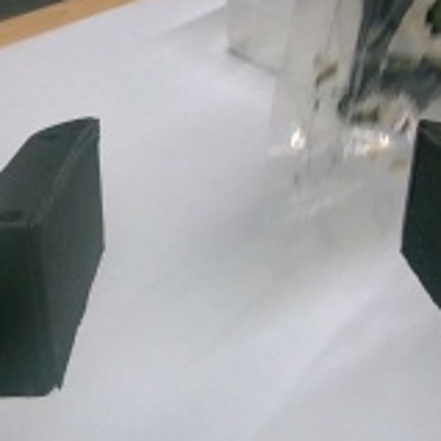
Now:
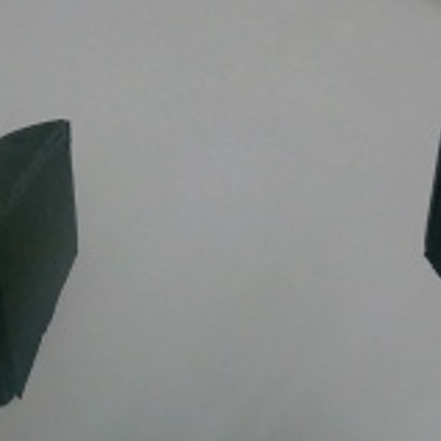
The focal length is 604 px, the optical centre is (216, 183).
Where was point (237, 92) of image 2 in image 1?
[205, 245]
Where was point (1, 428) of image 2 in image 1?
out of view
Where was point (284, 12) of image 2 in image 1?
[247, 152]
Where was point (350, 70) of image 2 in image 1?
[308, 209]
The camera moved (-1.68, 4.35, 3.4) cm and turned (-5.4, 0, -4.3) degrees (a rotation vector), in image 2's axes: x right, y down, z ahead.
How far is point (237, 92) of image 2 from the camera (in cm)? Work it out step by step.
Match in image 1: (205, 245)
Lens distortion: small
Corrected for the turn = (205, 245) rotated by (5.4, 0, 4.3) degrees = (203, 187)
Parallax in y = 187 - 92 = 95 px
Pixels from centre = 187 - 183 = 4 px
Depth = (focal length * move down - pixels from centre * move ahead) / parallax = (604 * 4.35 - 4 * 3.4) / 95 = (2627.4 - 13.6) / 95 = 2613.8 / 95 = 27.5 cm
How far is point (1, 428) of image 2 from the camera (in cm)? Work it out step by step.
Match in image 1: out of view, so can't triangulate
Depth by eye ~ 15.4 cm
